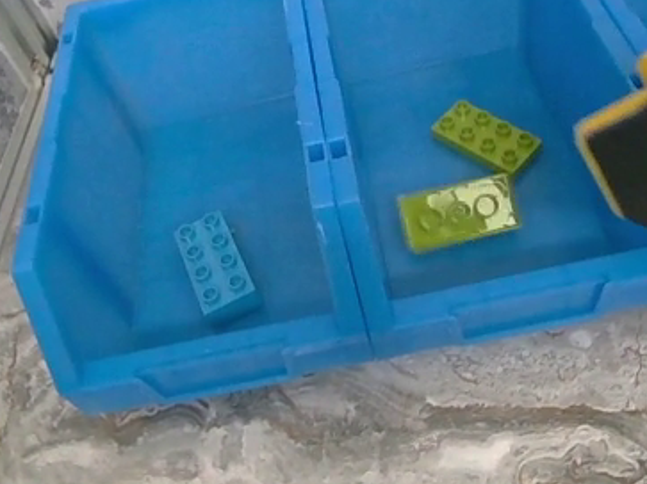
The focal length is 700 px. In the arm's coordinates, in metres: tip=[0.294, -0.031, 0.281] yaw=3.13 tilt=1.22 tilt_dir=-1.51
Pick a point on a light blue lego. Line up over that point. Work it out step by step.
Light blue lego: pixel (214, 264)
Going straight down, the gripper lands: below the image
Offset right in the image ≈ -0.112 m
Offset up in the image ≈ 0.191 m
Image right, in the arm's axes = (cos(yaw), sin(yaw)) = (cos(3.13), sin(3.13)) = (-1.000, 0.012)
Image up, in the arm's axes = (-sin(yaw), cos(yaw)) = (-0.012, -1.000)
Move = offset right × image right + offset up × image up = -0.112 × (-1.000, 0.012) + 0.191 × (-0.012, -1.000) = (0.110, -0.192) m
New position = tip + move = (0.294, -0.031) + (0.110, -0.192) = (0.404, -0.223) m
Distance to move = √(0.110² + (-0.192)²) = 0.221 m
Lined up before moving (within 0.02 m)? 0.221 ≥ 0.02, so no
